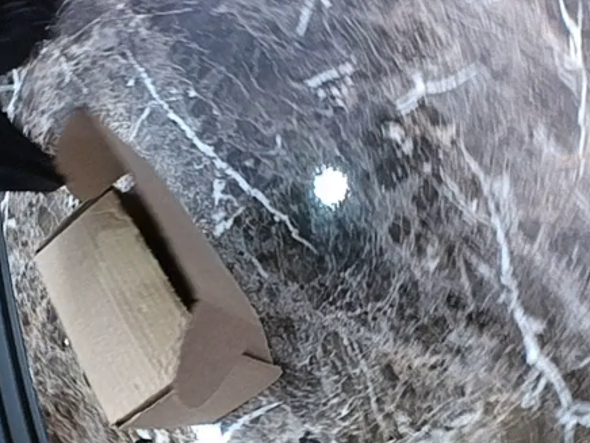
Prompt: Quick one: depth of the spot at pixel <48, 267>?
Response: around 21.8 cm

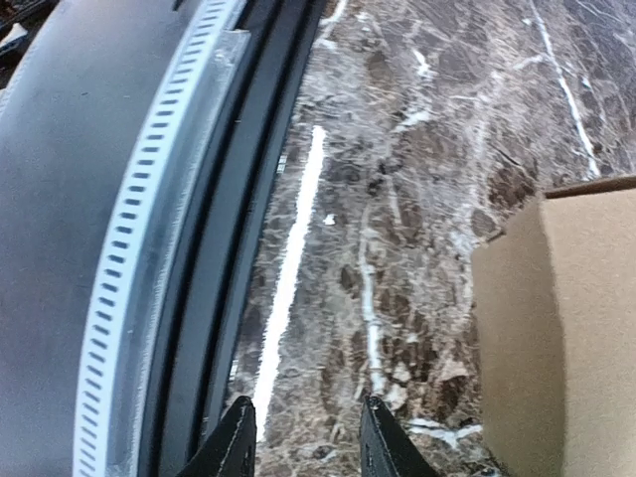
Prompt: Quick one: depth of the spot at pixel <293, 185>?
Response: around 21.1 cm

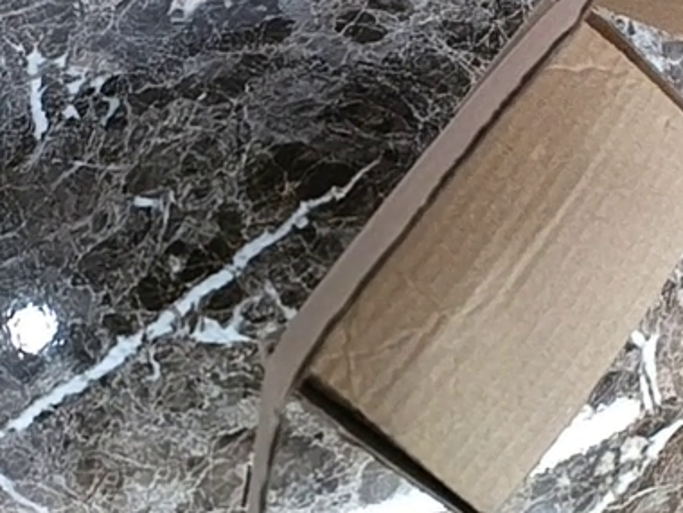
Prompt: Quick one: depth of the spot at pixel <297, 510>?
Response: around 21.9 cm

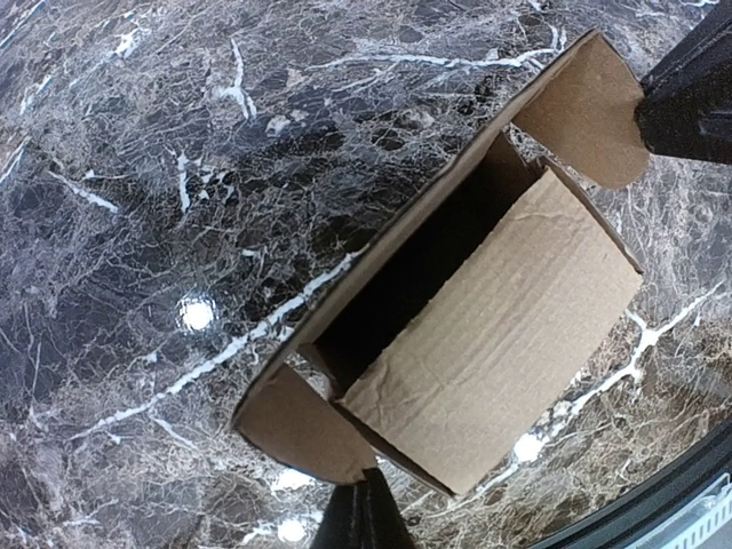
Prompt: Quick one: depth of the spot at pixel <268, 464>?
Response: around 22.2 cm

